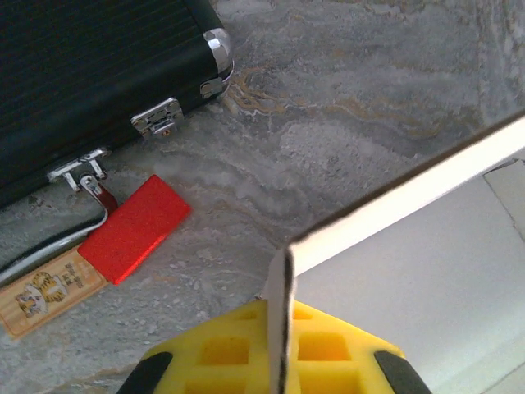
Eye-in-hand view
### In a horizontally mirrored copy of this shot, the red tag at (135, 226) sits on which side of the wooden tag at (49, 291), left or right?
Left

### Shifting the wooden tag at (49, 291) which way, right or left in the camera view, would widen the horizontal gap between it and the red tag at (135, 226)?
Left

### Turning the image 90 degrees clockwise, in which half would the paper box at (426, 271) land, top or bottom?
Bottom

